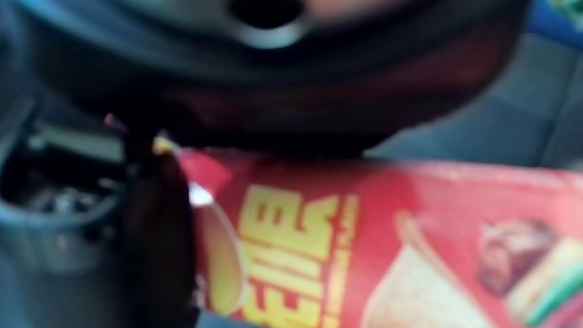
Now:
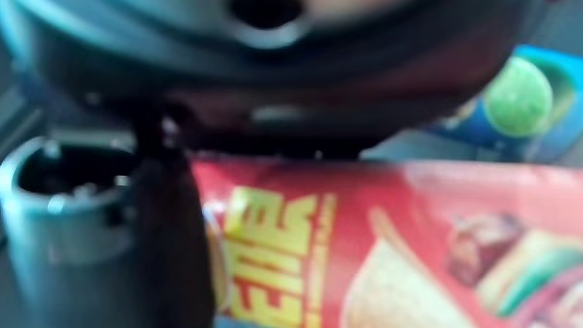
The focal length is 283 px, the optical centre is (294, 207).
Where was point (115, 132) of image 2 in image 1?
moved
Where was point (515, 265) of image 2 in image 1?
moved
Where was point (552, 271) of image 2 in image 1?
moved
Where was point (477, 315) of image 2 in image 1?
moved
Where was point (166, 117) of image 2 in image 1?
on the gripper
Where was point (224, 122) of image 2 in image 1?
on the gripper
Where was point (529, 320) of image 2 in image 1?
moved
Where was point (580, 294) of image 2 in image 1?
out of view
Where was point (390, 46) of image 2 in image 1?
on the gripper
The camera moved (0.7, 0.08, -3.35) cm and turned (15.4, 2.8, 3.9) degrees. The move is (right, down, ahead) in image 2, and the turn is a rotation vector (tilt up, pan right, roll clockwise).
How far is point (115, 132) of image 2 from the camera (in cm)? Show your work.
Same point in image 1: it moved, so can't triangulate
Depth ≈ 5.6 cm
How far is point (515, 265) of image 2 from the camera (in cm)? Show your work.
Same point in image 1: it moved, so can't triangulate
Depth ≈ 6.8 cm
